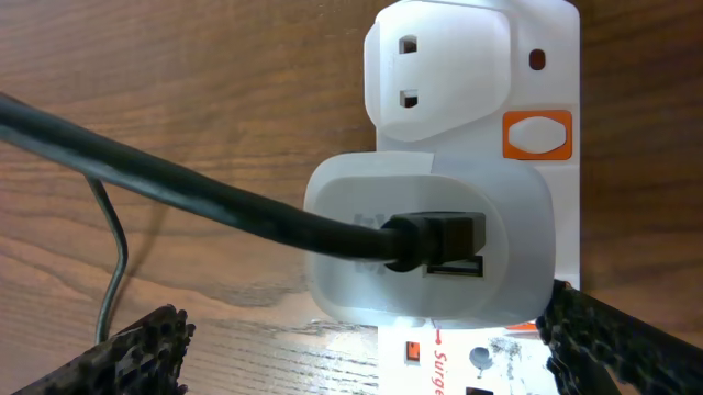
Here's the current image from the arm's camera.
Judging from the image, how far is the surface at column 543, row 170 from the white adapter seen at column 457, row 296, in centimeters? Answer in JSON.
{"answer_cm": 5.4}
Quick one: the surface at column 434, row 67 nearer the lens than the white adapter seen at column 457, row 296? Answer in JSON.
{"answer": false}
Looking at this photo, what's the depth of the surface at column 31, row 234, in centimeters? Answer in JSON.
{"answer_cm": 24.6}
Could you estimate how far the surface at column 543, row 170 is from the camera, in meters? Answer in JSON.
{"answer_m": 0.112}
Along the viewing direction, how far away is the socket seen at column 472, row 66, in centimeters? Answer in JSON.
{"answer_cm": 11.2}
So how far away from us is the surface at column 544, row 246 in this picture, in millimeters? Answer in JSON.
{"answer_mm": 84}
